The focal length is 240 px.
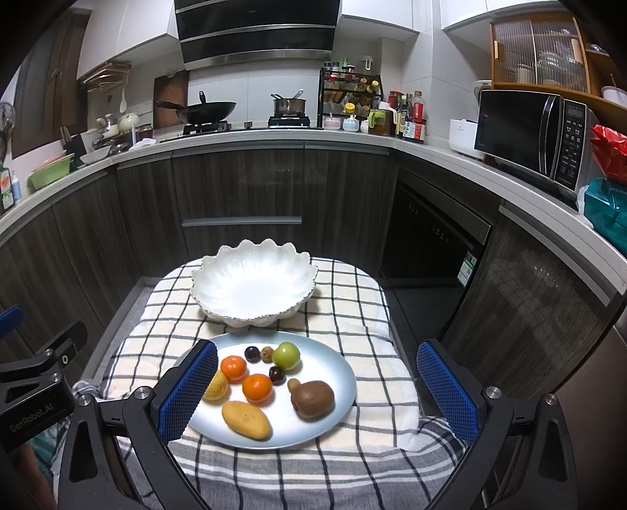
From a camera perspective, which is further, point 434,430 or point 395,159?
point 395,159

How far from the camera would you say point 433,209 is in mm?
690

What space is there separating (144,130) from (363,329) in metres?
1.684

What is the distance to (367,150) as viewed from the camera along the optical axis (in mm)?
919

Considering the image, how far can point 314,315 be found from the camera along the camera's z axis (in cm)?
52.1

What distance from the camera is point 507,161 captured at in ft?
1.685

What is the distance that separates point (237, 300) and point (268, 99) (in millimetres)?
1315

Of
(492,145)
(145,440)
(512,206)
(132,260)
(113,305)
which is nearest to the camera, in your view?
(145,440)

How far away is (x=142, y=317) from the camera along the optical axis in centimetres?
46.1

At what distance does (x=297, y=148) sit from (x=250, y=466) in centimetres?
101.4

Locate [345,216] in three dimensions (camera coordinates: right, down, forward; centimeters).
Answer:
(12.7, -24.7, 109.1)

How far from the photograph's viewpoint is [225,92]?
1.137 m

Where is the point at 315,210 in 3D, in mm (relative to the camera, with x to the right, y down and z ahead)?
(-8, -267, 1069)

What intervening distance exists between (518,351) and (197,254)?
4.363 feet

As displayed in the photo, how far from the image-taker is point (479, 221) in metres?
0.470

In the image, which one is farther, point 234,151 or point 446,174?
point 234,151

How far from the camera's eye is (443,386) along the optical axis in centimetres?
8.0

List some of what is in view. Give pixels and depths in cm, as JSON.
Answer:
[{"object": "mango", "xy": [246, 420], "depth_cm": 27.9}, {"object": "blue plate", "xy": [337, 377], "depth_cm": 38.2}]
